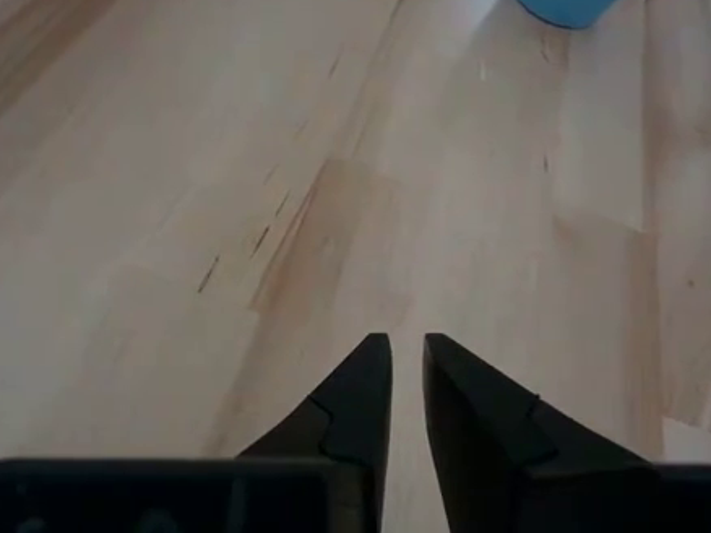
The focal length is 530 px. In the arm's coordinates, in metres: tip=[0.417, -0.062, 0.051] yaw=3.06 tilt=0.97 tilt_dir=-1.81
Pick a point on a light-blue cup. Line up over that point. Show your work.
Light-blue cup: pixel (567, 0)
Going straight down, the gripper lands at: (361, 442)
Gap right in the picture ≈ 0.103 m
Gap up in the picture ≈ 0.228 m
Picture right, in the arm's axes = (cos(yaw), sin(yaw)) = (cos(3.06), sin(3.06)) = (-0.997, 0.082)
Picture up, in the arm's axes = (-sin(yaw), cos(yaw)) = (-0.082, -0.997)
Move = gap right * picture right + gap up * picture up = 0.103 * (-0.997, 0.082) + 0.228 * (-0.082, -0.997) = (-0.121, -0.219) m
Goal = tip + move = (0.417, -0.062) + (-0.121, -0.219) = (0.296, -0.281) m
Length of the move = sqrt((-0.121)^2 + (-0.219)^2) = 0.250 m
Lined up to begin with (within 0.02 m)? 0.250 >= 0.02, so no
